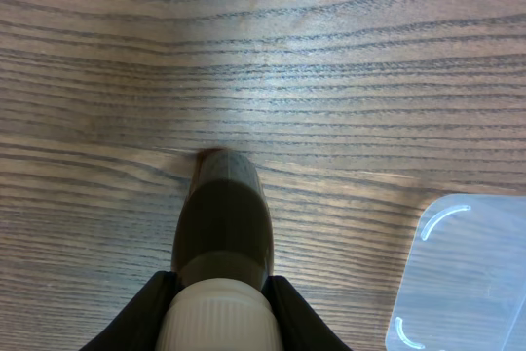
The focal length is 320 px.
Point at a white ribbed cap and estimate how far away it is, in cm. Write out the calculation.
Position in the image: (219, 318)
Opposite edges: (167, 314), (272, 314)
Apparent size = 272 - 167 = 105 px
True size: about 2.4 cm
Depth = focal length * true size / apparent size = 320 * 2.4 / 105 = 7.3 cm
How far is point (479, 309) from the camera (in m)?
0.198
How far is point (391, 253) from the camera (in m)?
0.183
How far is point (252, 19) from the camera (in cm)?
14.4
